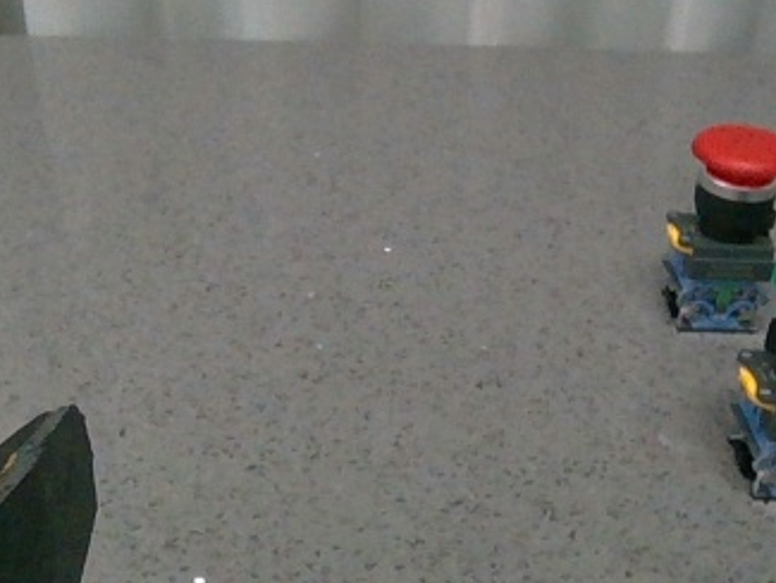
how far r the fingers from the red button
About 28 cm.
